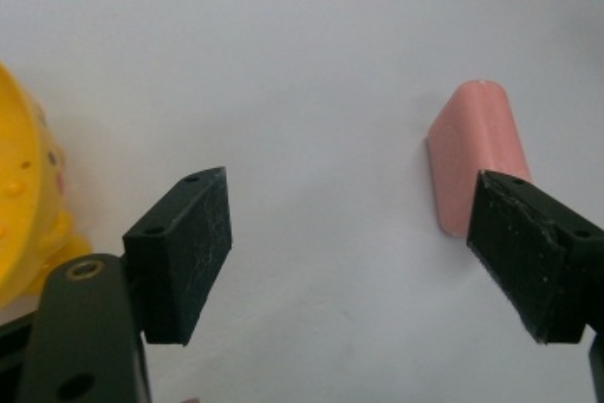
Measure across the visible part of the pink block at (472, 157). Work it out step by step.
Physical size ≈ 5.5 cm
Edges: (430, 170), (520, 143)
Size in the image = √((520 - 430)² + (170 - 143)²) = 94 px
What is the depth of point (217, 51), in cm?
25.0
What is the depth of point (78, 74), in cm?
22.4
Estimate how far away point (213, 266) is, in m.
0.095
